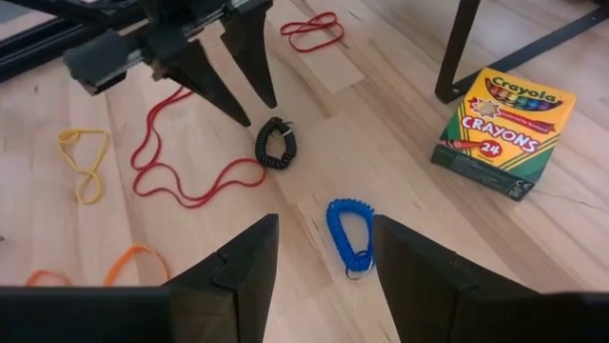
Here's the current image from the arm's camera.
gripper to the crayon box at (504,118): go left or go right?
Right!
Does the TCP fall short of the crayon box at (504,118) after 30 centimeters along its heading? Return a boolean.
False
